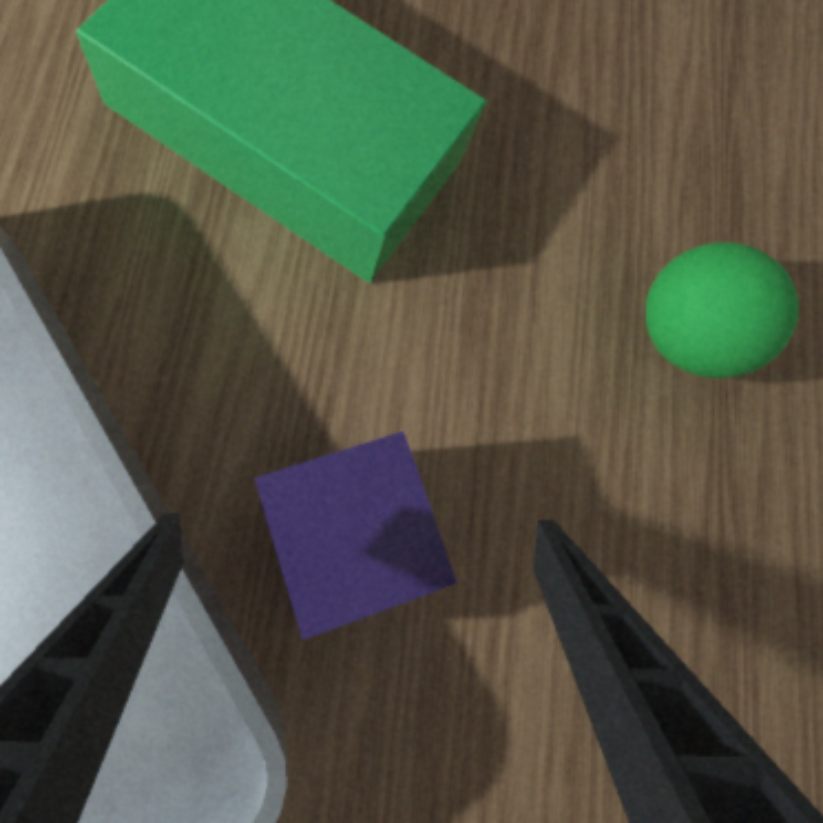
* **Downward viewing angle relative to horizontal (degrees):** 74 degrees
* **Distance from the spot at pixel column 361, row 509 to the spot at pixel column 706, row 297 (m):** 0.119 m
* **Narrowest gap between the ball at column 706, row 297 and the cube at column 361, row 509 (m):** 0.092 m
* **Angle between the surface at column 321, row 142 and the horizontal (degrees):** 0 degrees
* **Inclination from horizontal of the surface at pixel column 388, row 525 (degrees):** 0 degrees
